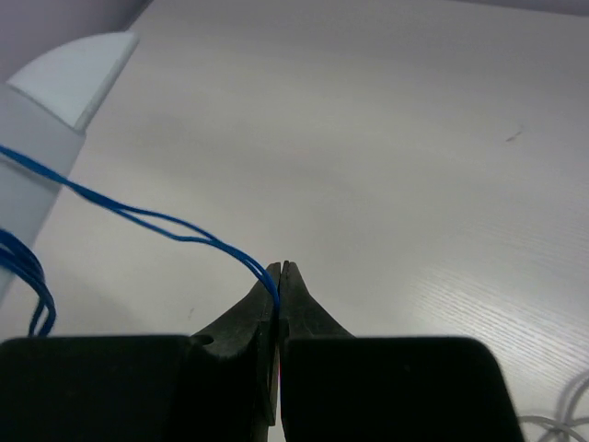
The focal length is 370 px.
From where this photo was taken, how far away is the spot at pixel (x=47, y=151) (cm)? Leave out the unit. 11.3
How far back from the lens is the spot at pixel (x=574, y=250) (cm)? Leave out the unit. 31.7
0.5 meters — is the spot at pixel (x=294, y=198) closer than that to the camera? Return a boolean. true
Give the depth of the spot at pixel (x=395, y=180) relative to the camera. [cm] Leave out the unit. 38.8
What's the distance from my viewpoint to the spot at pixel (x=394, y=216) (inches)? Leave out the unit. 14.6
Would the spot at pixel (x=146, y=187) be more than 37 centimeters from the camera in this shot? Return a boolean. true
